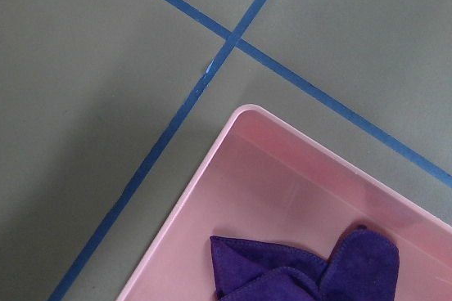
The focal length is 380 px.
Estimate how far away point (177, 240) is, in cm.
35.1
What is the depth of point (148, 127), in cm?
36.7
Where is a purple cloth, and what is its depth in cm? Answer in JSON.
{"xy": [259, 273], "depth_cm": 33.0}
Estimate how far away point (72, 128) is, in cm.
36.4
